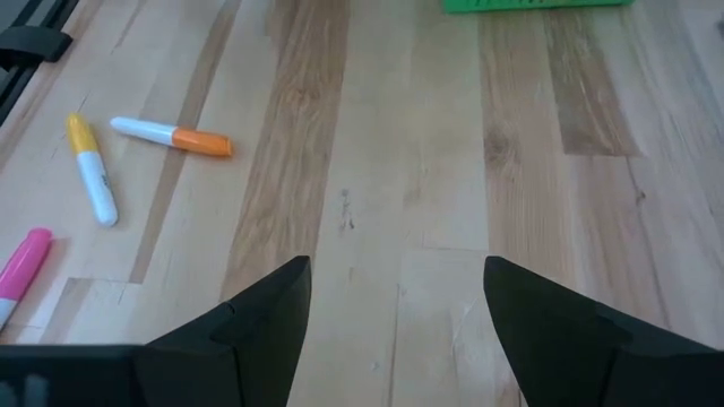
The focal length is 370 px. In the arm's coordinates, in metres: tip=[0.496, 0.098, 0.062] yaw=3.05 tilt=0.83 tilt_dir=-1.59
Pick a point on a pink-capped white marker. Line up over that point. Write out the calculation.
Pink-capped white marker: pixel (20, 269)
Going straight down, the gripper lands at: (396, 312)
Error right in the image ≈ -0.194 m
Error up in the image ≈ 0.021 m
Image right, in the arm's axes = (cos(yaw), sin(yaw)) = (cos(3.05), sin(3.05)) = (-0.996, 0.091)
Image up, in the arm's axes = (-sin(yaw), cos(yaw)) = (-0.091, -0.996)
Move = error right × image right + error up × image up = -0.194 × (-0.996, 0.091) + 0.021 × (-0.091, -0.996) = (0.191, -0.039) m
Target = tip + move = (0.496, 0.098) + (0.191, -0.039) = (0.687, 0.059) m
Length of the move = √(0.191² + (-0.039)²) = 0.195 m
Lined up before the move (within 0.02 m)? 0.195 ≥ 0.02, so no
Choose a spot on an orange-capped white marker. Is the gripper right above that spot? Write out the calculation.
Orange-capped white marker: pixel (207, 143)
Going straight down, the gripper lands at: (396, 312)
Error right in the image ≈ -0.106 m
Error up in the image ≈ 0.096 m
Image right, in the arm's axes = (cos(yaw), sin(yaw)) = (cos(3.05), sin(3.05)) = (-0.996, 0.091)
Image up, in the arm's axes = (-sin(yaw), cos(yaw)) = (-0.091, -0.996)
Move = error right × image right + error up × image up = -0.106 × (-0.996, 0.091) + 0.096 × (-0.091, -0.996) = (0.097, -0.105) m
Target = tip + move = (0.496, 0.098) + (0.097, -0.105) = (0.593, -0.007) m
Length of the move = √(0.097² + (-0.105)²) = 0.143 m
Lined up (within 0.02 m)? 0.143 ≥ 0.02, so no
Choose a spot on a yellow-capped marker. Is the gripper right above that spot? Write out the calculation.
Yellow-capped marker: pixel (82, 139)
Going straight down, the gripper lands at: (396, 312)
Error right in the image ≈ -0.187 m
Error up in the image ≈ 0.101 m
Image right, in the arm's axes = (cos(yaw), sin(yaw)) = (cos(3.05), sin(3.05)) = (-0.996, 0.091)
Image up, in the arm's axes = (-sin(yaw), cos(yaw)) = (-0.091, -0.996)
Move = error right × image right + error up × image up = -0.187 × (-0.996, 0.091) + 0.101 × (-0.091, -0.996) = (0.177, -0.118) m
Target = tip + move = (0.496, 0.098) + (0.177, -0.118) = (0.673, -0.020) m
Length of the move = √(0.177² + (-0.118)²) = 0.213 m
Lined up (within 0.02 m)? 0.213 ≥ 0.02, so no
